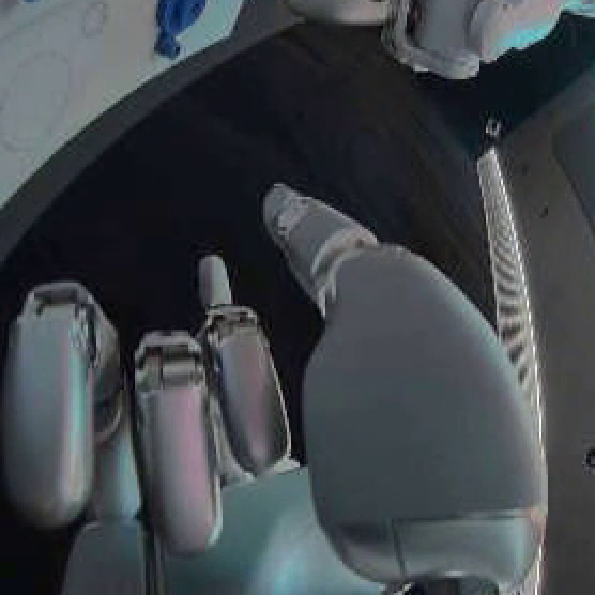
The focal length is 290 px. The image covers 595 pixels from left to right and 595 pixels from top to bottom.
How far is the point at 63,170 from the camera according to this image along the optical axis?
227 mm

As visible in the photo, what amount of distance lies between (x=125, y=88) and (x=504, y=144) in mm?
2923

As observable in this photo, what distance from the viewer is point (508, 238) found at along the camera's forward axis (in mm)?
1664

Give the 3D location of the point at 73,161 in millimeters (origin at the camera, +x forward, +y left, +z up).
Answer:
(239, 235, 116)

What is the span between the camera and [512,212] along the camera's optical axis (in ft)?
5.641

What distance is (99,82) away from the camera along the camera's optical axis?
192 millimetres

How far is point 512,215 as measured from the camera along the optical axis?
67.29 inches

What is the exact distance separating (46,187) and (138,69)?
0.131m

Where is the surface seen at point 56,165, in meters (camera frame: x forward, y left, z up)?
(0.214, 0.235, 0.104)

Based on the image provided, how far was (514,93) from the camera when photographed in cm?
187.3

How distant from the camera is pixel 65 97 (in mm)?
163

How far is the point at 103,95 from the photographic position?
8.19 inches

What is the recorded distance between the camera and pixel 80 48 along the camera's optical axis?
14.7 centimetres

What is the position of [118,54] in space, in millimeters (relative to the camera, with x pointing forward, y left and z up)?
(191, 157, 171)
